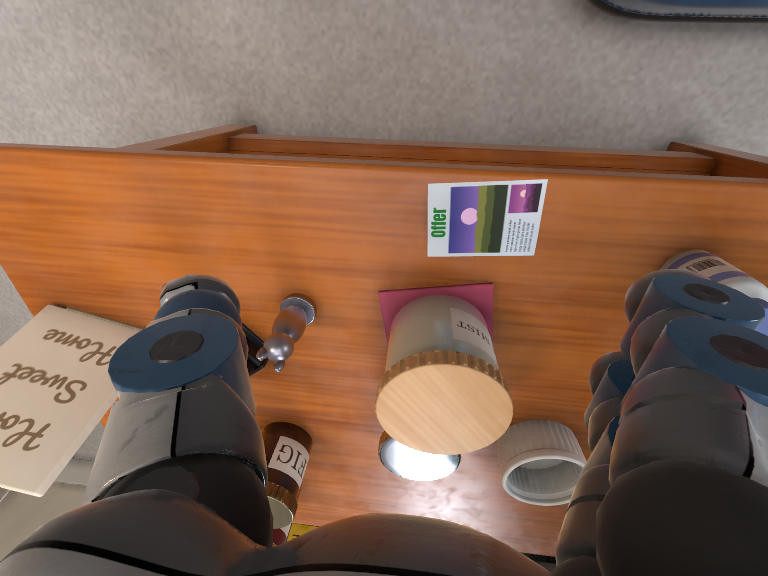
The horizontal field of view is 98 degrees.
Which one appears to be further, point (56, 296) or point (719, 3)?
point (719, 3)

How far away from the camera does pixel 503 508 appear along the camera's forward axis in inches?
18.41

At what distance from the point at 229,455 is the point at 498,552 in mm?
48

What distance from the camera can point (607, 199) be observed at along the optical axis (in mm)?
244

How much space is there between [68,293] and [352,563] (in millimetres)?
448

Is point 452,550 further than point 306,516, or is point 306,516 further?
point 306,516

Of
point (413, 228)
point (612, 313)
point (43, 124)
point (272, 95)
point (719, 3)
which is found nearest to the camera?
point (413, 228)

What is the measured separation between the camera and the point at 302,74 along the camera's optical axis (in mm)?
613

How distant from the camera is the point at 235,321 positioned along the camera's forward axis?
4.05 inches

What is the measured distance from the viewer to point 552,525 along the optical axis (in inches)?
18.79

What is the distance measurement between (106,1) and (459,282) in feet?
2.608

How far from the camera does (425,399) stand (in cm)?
23.3

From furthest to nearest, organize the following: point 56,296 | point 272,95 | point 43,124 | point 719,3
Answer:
point 43,124 > point 272,95 > point 719,3 > point 56,296

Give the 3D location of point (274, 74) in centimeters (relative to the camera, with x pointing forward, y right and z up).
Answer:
(61.8, -20.1, 39.1)

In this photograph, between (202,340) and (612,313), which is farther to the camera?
(612,313)

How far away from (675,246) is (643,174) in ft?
0.203

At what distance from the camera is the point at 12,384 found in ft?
0.972

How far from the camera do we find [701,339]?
0.210 ft

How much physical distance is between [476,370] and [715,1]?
57.0 cm

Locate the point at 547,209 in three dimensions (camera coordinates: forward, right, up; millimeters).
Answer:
(252, 122, 59)

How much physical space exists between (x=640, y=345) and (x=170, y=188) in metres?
0.319

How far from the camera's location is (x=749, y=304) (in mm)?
77

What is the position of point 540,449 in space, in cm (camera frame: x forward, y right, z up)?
(33.6, 15.6, -16.1)
